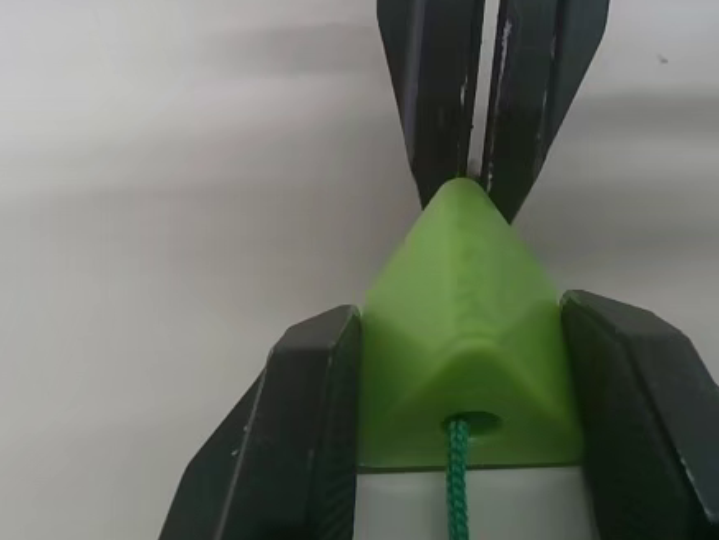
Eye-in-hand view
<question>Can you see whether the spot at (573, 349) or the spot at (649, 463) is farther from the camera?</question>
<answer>The spot at (573, 349).</answer>
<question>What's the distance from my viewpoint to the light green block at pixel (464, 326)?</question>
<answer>7.8 cm.</answer>
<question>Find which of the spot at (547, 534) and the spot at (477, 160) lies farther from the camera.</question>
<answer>The spot at (477, 160).</answer>
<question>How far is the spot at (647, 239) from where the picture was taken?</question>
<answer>11.2 cm.</answer>
